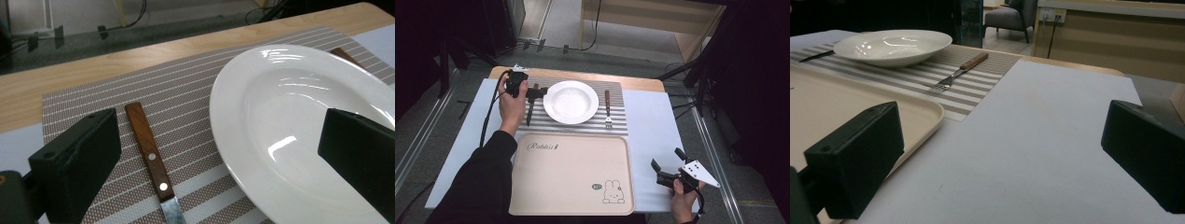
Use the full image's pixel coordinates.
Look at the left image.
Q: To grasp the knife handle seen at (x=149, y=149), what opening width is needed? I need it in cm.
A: About 1.3 cm, judging by the image.
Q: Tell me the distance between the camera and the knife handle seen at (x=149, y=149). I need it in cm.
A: 17.7 cm, roughly.
